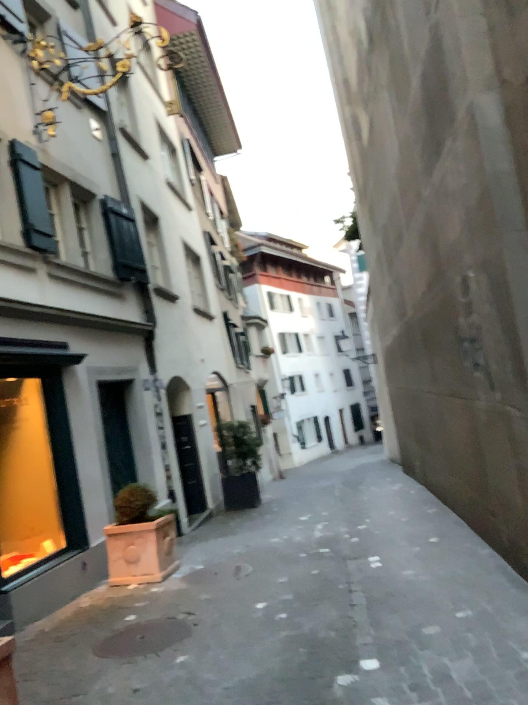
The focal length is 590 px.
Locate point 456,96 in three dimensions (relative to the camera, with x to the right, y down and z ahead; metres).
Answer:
(1.11, -1.43, 3.39)

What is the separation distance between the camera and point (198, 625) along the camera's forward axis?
4113 mm

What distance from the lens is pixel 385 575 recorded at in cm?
453

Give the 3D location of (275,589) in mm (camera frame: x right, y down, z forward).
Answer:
(97, 1920, 4641)

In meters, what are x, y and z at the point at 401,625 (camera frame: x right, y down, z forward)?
(0.82, 1.66, 3.50)

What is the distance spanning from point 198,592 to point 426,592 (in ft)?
6.39

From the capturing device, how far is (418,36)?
424cm

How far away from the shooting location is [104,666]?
3607 mm

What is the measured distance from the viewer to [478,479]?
4582 millimetres

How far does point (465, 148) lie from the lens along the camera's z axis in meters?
3.37

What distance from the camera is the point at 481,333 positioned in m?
3.79

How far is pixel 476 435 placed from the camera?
453 centimetres

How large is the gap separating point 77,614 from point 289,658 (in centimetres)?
236

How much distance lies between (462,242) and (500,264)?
0.73 m

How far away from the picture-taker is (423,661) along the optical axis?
9.77 ft
